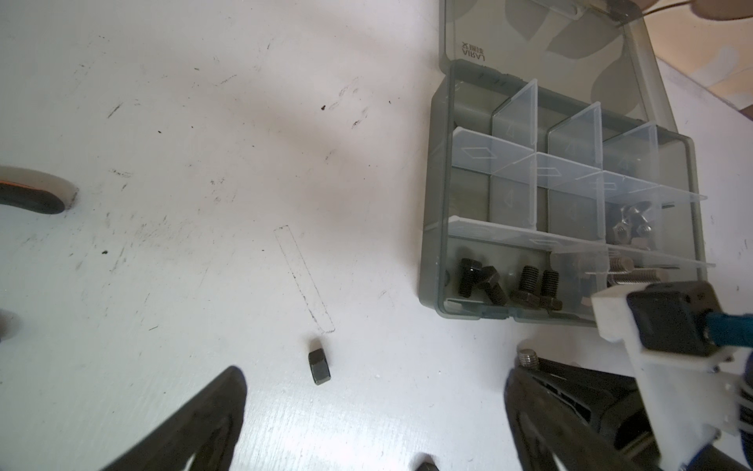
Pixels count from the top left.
**Question:** Going sideways, which direction moves the gripper away from the gripped screw @ (526, 355): right or left?
**Answer:** Left

**Question:** In the camera view, which horizontal direction from the translucent grey plastic organizer case @ (542, 157) is the gripper in?
**Answer:** Left

**Question:** On screen, relative to the gripped screw @ (526, 355), is the translucent grey plastic organizer case @ (542, 157) up or down?
**Answer:** Up

